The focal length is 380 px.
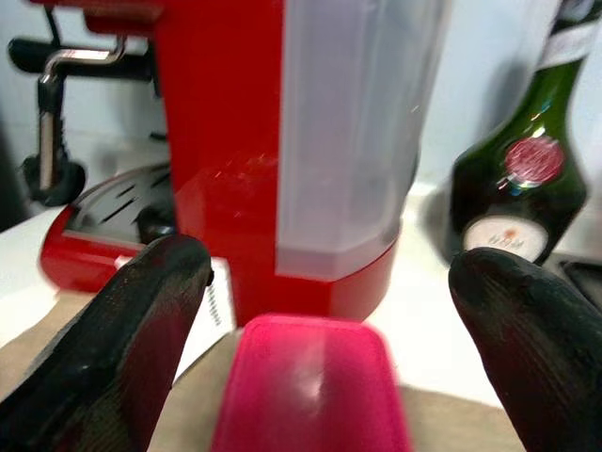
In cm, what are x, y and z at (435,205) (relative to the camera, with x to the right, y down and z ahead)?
(13.6, -1.6, 38.9)

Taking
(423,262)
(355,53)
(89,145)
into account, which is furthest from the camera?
(89,145)

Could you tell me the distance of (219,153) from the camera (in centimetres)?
19.8

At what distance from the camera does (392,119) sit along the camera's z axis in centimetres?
20.3

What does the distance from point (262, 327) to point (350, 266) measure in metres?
0.071

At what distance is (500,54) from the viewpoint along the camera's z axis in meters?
0.328

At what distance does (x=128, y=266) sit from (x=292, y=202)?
13.2cm

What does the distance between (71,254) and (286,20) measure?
207 mm

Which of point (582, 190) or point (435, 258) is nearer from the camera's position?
point (582, 190)

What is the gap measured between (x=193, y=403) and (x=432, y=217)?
28.3 cm

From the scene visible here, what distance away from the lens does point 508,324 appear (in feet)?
0.253

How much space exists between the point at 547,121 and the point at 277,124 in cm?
20.1

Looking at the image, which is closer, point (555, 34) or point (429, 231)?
point (555, 34)

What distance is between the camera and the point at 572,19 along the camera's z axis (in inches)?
9.72

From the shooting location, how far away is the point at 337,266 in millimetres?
221

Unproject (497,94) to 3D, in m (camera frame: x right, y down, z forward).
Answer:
(0.174, -0.113, 0.341)

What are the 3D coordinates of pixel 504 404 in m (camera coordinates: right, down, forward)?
(0.043, 0.039, 0.081)

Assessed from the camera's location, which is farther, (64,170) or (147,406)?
(64,170)

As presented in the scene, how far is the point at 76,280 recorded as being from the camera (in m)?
0.265

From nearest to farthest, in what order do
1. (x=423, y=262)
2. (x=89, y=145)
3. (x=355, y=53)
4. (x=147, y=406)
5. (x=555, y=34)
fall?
(x=147, y=406) → (x=355, y=53) → (x=555, y=34) → (x=423, y=262) → (x=89, y=145)

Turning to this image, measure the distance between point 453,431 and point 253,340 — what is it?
0.114 metres

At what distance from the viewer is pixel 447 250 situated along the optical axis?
0.332 m

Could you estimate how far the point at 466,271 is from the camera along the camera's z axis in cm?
9.4
